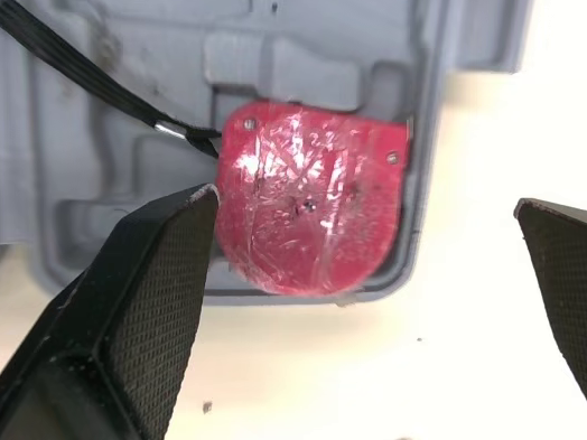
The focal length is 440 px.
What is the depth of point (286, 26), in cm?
13.4
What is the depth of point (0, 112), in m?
0.115
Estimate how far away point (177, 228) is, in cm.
7.6
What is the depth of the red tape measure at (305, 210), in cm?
13.6
